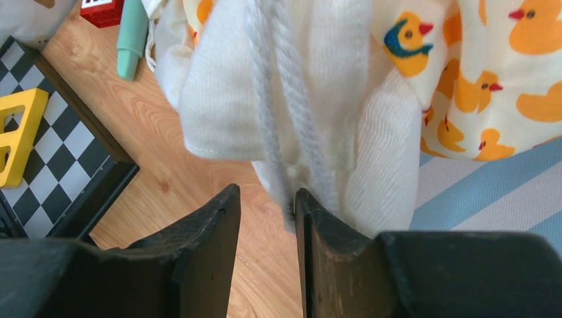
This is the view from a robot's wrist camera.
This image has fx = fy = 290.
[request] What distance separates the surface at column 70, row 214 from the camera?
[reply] 32.4 cm.
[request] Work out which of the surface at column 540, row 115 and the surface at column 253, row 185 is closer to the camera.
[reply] The surface at column 540, row 115.
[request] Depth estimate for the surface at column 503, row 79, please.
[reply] 10.2 cm.
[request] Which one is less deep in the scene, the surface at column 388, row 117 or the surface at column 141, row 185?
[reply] The surface at column 388, row 117.
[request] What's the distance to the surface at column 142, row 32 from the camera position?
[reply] 37.4 cm.
